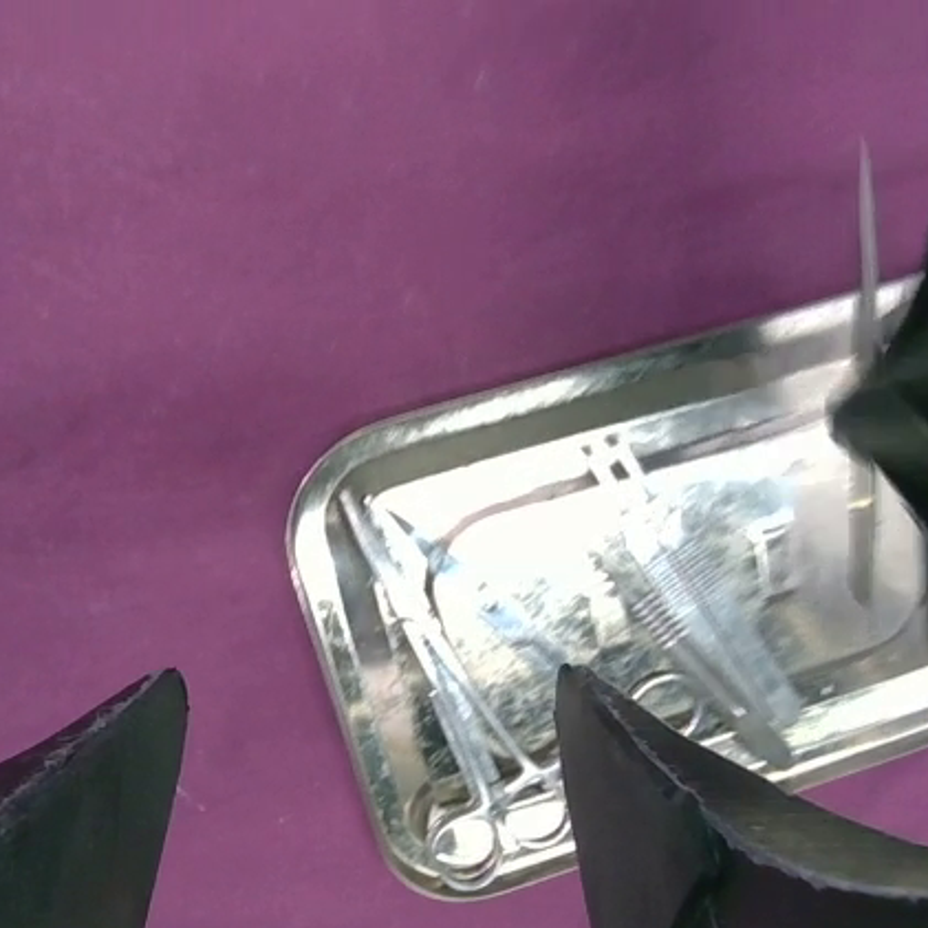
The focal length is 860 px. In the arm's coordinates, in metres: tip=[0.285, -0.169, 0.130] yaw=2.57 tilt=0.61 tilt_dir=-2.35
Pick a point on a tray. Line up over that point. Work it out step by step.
Tray: at (898, 666)
Spot straight below the gripper: (331, 527)
Error right in the picture ≈ 0.201 m
Error up in the picture ≈ -0.057 m
Picture right, in the arm's axes = (cos(yaw), sin(yaw)) = (cos(2.57), sin(2.57)) = (-0.841, 0.541)
Picture up, in the arm's axes = (-sin(yaw), cos(yaw)) = (-0.541, -0.841)
Move = error right * picture right + error up * picture up = 0.201 * (-0.841, 0.541) + (-0.057) * (-0.541, -0.841) = (-0.138, 0.157) m
New position = tip + move = (0.285, -0.169) + (-0.138, 0.157) = (0.147, -0.012) m
Length of the move = sqrt((-0.138)^2 + 0.157^2) = 0.209 m
Lined up before moving (within 0.02 m)? 0.209 >= 0.02, so no
